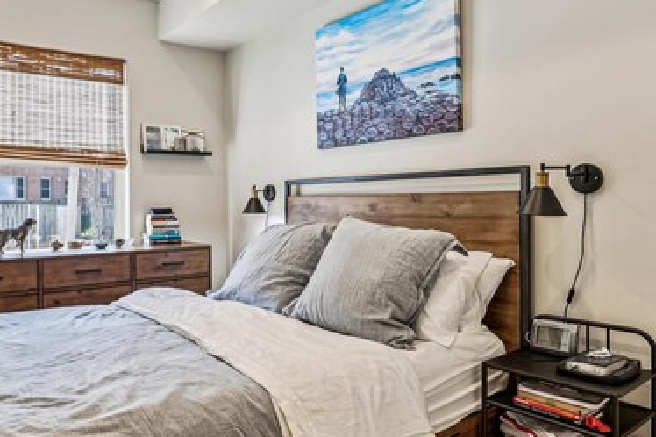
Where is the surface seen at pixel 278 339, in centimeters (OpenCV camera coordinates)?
(-20, 46, 197)

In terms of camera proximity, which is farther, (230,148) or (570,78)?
(230,148)

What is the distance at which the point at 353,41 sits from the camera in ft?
10.2

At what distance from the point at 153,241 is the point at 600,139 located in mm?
2795

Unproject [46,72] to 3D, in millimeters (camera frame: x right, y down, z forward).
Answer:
(-1982, -1026, 3381)

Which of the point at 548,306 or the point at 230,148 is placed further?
the point at 230,148

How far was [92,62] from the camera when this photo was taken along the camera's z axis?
141 inches

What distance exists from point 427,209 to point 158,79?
94.0 inches

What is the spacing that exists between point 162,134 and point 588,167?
286 centimetres

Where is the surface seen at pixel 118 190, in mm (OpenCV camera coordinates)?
(-1617, -215, 3802)

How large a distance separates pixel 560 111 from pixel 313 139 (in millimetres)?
1552

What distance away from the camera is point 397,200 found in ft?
9.58

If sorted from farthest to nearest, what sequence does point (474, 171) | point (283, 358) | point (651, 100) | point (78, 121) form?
point (78, 121), point (474, 171), point (651, 100), point (283, 358)

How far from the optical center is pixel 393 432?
1.75 m

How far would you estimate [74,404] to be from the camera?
1.34 m

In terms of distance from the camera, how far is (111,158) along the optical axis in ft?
12.2

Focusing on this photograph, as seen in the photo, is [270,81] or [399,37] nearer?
[399,37]

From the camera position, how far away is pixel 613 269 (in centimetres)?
226

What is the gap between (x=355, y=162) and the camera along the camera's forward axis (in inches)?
127

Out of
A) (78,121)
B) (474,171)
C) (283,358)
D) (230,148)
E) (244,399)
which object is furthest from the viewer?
(230,148)

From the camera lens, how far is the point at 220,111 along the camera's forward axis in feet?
14.0

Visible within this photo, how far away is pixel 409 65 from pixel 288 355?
1745mm

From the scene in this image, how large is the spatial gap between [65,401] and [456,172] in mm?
2034
